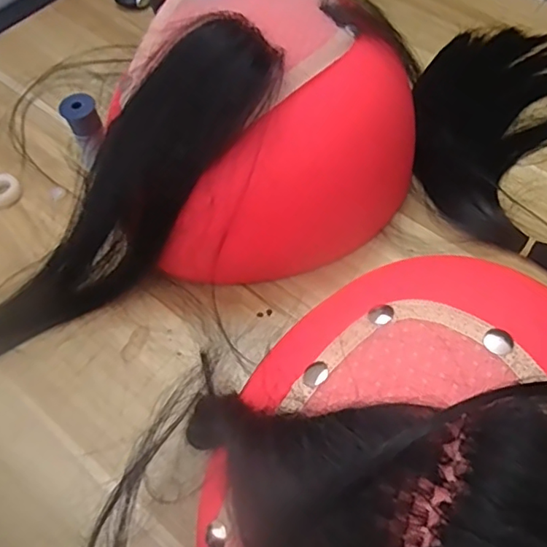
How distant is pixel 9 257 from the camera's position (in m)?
0.357

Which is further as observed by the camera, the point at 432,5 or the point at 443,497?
the point at 432,5

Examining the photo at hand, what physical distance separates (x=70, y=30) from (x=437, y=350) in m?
0.460

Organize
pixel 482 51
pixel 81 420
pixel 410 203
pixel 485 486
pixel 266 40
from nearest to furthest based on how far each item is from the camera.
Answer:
pixel 485 486 → pixel 266 40 → pixel 81 420 → pixel 410 203 → pixel 482 51

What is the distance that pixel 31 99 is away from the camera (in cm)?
43.5

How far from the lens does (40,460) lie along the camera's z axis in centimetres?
29.9

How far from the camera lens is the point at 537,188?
35.9 cm

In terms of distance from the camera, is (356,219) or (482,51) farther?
(482,51)

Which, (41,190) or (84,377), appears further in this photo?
(41,190)

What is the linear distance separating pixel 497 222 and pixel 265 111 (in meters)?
0.176

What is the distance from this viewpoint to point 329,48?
27.0 cm

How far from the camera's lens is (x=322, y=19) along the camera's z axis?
276 mm

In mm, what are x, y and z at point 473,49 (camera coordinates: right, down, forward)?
(163, -182, 430)

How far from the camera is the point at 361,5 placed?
0.287 metres

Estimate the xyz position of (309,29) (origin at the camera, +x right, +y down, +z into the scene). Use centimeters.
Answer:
(1.8, -12.3, 27.1)

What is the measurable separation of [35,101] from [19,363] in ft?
0.705

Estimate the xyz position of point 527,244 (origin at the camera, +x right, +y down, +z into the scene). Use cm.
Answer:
(15.5, -1.8, 32.6)

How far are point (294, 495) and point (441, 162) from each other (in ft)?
0.879

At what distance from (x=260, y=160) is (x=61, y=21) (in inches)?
13.26

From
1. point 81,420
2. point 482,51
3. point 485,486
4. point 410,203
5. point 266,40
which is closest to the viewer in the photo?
point 485,486

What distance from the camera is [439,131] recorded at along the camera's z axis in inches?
15.09

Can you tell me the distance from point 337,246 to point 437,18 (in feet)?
0.845

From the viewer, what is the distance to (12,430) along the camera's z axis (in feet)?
1.013
